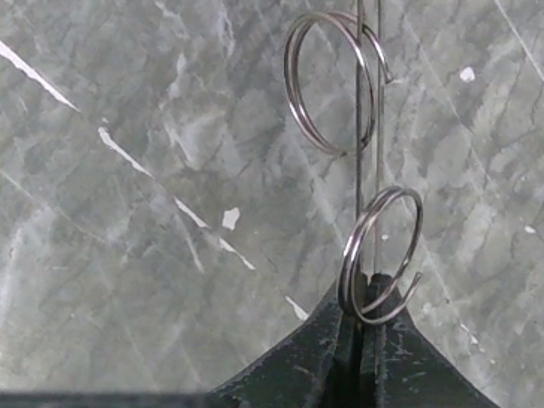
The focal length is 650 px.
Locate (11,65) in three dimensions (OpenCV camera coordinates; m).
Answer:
(-0.100, -0.055, 0.277)

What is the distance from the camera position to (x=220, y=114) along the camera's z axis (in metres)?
0.266

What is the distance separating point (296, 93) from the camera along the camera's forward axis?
0.262 metres

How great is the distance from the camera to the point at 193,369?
25.3 cm

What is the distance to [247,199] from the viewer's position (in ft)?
0.852

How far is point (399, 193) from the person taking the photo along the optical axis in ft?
0.735

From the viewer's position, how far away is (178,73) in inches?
10.62

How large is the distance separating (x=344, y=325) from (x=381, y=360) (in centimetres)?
1.7

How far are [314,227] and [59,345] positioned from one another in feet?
0.344

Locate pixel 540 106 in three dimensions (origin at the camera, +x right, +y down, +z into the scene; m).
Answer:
(0.111, -0.040, 0.252)

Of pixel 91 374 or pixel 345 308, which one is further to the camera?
pixel 91 374

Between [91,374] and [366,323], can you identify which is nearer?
[366,323]

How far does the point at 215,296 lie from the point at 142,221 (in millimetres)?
41

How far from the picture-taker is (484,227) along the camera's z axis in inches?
9.77

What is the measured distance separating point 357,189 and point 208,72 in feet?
0.252

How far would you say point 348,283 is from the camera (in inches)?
5.23
